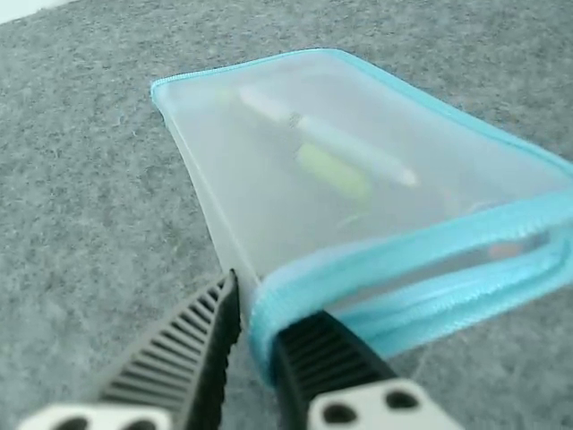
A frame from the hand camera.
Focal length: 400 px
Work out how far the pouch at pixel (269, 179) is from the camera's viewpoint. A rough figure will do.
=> About 0.20 meters
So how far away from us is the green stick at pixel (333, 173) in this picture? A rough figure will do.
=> About 0.20 meters
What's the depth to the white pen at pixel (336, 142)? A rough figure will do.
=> About 0.23 meters
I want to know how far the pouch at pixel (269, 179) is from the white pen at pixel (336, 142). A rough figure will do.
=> About 0.05 meters
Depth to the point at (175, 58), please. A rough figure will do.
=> About 0.28 meters
